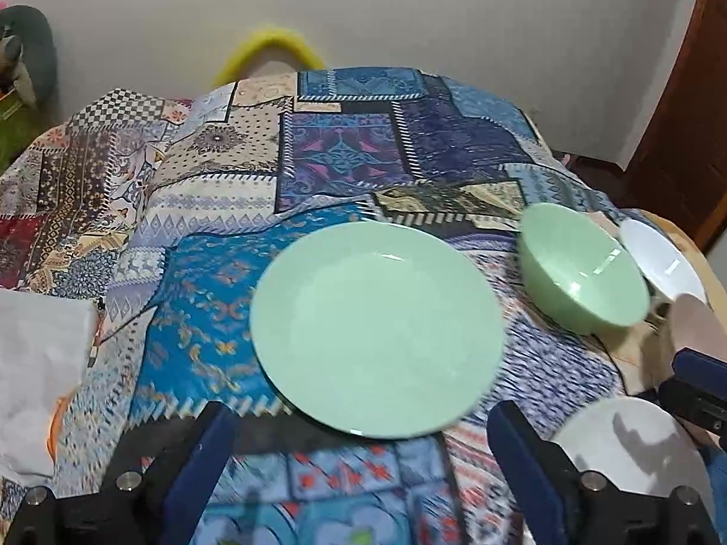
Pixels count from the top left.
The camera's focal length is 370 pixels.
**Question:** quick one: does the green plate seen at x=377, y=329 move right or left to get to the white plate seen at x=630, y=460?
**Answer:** Right.

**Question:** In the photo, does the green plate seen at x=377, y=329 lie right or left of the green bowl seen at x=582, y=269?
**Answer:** Left.

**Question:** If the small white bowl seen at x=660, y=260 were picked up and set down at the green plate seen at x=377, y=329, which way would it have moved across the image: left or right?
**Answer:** Left.

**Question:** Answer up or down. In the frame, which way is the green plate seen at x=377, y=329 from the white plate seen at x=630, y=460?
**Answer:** Up.

